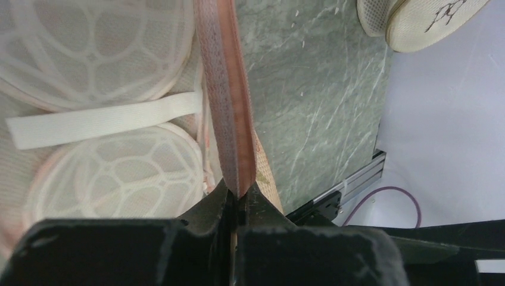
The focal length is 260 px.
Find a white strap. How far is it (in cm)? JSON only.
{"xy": [53, 129], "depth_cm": 19.6}
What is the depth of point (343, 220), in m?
0.61
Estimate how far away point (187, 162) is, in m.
0.28
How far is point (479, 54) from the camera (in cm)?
43.5
